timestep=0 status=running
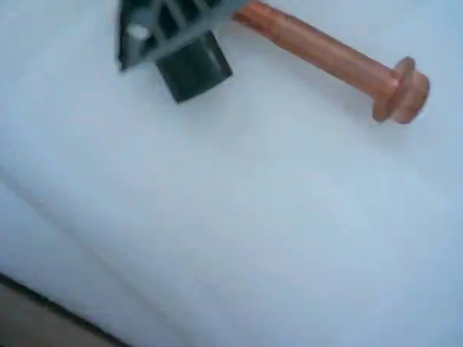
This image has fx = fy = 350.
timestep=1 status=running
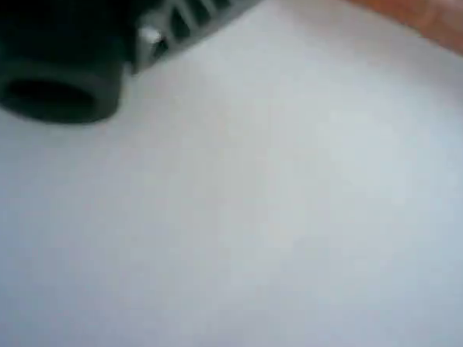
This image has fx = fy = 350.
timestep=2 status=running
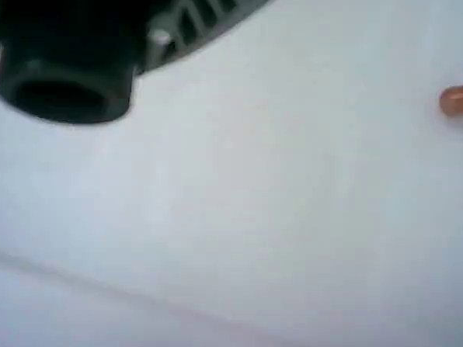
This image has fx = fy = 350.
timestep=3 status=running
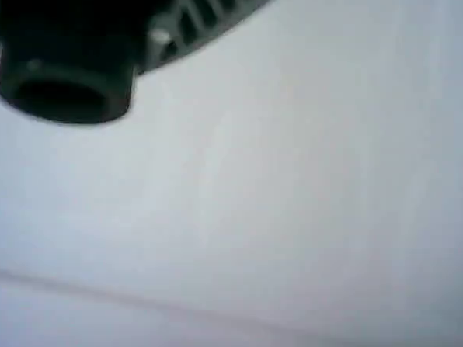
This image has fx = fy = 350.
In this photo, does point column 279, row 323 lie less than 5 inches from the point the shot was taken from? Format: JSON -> {"result": false}
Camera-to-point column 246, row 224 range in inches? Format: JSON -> {"result_in": 9.6}
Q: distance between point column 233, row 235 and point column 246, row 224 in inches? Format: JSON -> {"result_in": 0.5}
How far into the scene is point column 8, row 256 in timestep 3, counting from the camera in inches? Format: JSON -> {"result_in": 10.1}
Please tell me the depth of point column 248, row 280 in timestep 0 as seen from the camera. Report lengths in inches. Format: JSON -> {"result_in": 8.8}
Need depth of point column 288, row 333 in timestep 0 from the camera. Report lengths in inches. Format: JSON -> {"result_in": 8.7}
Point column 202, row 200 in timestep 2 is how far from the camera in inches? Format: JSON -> {"result_in": 8.9}
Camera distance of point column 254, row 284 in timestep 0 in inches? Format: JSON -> {"result_in": 8.8}
